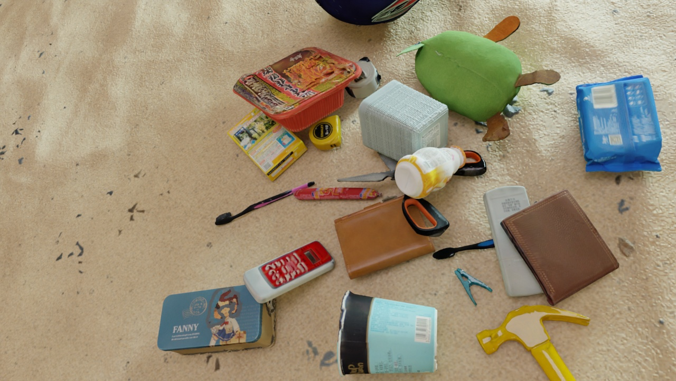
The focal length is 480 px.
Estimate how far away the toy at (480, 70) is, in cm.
76.9
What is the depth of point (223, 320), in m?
0.701
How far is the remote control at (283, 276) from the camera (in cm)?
71.7
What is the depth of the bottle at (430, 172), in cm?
68.8
